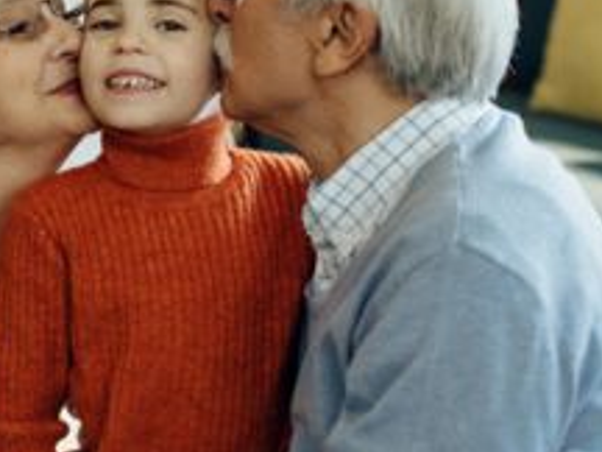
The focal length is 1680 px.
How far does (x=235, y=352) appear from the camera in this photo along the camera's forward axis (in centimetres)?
157

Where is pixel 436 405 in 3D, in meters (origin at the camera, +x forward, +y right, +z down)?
(1.22, 0.10, 0.13)

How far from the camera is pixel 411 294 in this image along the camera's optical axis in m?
1.24

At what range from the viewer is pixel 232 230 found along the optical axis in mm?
1584

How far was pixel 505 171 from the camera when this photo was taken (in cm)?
132

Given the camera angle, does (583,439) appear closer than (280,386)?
Yes

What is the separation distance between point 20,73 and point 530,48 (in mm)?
2520

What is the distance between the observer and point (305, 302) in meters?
1.59

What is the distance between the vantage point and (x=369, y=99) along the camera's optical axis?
1.44m

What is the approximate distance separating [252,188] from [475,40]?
12.8 inches

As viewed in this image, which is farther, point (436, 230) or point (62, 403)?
point (62, 403)

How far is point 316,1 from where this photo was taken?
1.41 metres

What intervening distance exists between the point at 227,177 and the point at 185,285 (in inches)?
5.1

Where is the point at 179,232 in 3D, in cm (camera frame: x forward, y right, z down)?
(156, -11, 1)

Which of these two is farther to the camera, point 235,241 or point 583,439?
point 235,241

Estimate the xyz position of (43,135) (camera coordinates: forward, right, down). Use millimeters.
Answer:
(1671, -259, -91)

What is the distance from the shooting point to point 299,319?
1607 mm

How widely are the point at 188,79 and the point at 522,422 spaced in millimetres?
517

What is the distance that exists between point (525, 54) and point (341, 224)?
267 cm

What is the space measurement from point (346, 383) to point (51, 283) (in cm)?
37

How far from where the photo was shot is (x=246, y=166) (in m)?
1.65
